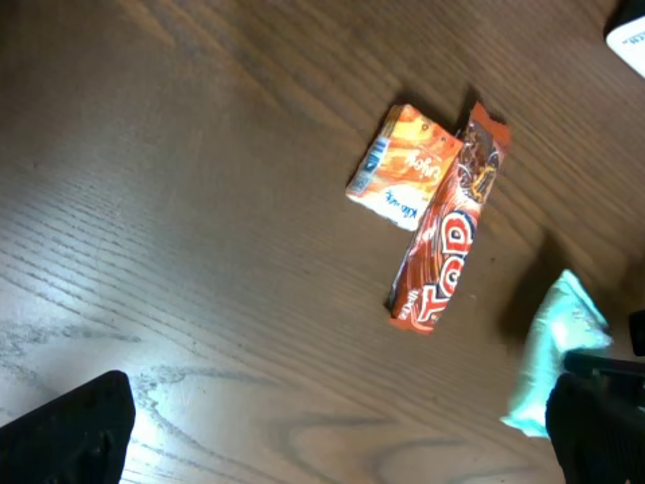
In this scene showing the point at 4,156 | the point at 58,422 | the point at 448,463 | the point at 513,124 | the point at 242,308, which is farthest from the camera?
the point at 448,463

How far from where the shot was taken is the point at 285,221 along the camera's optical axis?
1.016 feet

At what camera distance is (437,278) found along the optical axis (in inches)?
12.79

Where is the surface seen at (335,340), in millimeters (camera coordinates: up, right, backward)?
(-78, 10, -343)

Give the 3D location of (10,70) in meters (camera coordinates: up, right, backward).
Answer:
(0.095, -0.173, -0.246)

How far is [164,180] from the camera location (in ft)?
0.925

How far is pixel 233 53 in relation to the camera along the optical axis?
275 millimetres

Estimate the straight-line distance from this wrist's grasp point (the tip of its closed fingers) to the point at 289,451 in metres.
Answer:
0.295

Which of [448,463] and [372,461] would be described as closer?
[372,461]

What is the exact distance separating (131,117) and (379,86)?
164 mm

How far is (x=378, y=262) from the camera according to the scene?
13.29 inches

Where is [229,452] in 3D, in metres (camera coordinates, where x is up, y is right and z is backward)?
(-0.164, -0.072, -0.340)

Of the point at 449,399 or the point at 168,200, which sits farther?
the point at 449,399

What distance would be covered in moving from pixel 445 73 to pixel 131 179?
230mm

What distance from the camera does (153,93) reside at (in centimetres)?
26.9

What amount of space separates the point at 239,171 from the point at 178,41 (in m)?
0.086

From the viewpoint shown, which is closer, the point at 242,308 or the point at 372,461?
the point at 242,308

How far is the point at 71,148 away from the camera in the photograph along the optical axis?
10.37 inches

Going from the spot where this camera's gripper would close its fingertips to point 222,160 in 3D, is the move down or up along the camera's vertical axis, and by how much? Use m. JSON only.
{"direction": "up", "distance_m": 0.087}

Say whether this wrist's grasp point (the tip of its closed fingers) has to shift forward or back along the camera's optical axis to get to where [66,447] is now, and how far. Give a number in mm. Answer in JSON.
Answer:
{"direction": "back", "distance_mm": 17}

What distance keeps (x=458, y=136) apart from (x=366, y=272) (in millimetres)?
122

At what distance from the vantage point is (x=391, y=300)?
0.348m

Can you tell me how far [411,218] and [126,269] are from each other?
0.194 meters

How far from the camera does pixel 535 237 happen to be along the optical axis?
1.229 feet

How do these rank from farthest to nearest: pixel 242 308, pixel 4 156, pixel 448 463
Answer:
pixel 448 463 → pixel 242 308 → pixel 4 156

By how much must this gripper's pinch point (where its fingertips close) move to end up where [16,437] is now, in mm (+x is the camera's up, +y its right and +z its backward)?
(4, -50, 27)

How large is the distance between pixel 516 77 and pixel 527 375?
238mm
